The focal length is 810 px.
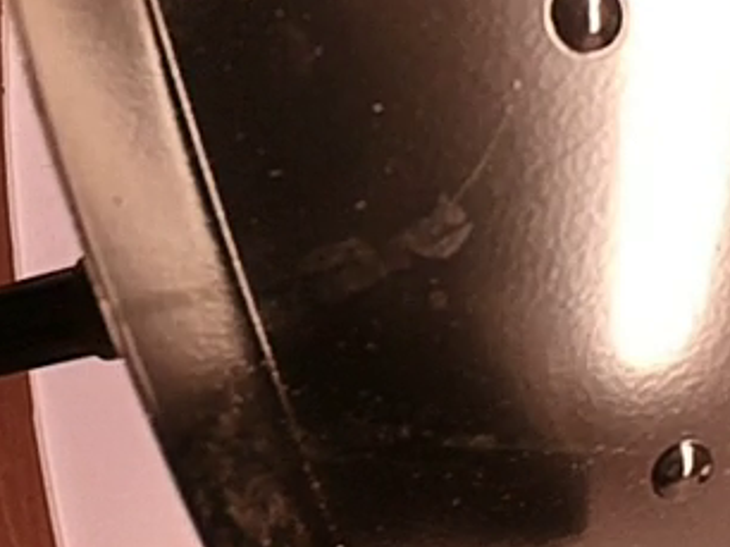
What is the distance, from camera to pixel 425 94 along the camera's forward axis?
0.088 meters

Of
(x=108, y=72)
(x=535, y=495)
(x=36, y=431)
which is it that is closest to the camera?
(x=108, y=72)

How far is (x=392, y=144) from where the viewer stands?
0.090 meters

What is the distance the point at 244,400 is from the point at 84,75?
40mm

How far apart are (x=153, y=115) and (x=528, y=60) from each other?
0.042 meters

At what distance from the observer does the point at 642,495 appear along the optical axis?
0.343 feet

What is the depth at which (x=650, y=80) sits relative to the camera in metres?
0.090

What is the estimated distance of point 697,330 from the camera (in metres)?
0.099

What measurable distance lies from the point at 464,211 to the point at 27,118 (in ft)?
2.655

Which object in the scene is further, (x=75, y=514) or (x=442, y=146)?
(x=75, y=514)

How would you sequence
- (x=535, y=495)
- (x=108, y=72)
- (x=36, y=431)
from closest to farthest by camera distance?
1. (x=108, y=72)
2. (x=535, y=495)
3. (x=36, y=431)

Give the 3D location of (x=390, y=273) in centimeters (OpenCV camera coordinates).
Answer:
(0.3, 0.0, 9.3)

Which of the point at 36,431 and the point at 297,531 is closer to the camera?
the point at 297,531

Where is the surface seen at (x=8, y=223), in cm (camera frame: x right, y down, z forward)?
(-35.1, -4.7, 74.5)

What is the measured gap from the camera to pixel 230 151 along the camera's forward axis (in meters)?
0.088

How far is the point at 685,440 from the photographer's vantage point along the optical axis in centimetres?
10.3

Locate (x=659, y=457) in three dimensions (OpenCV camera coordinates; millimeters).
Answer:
(40, 25, 103)

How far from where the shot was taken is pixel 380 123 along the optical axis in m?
0.089

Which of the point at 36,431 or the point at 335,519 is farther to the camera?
the point at 36,431

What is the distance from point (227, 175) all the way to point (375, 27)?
0.076ft

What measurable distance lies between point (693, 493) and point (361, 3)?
7.9 centimetres

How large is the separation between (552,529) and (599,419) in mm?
17

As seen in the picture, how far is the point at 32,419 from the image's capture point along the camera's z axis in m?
0.713
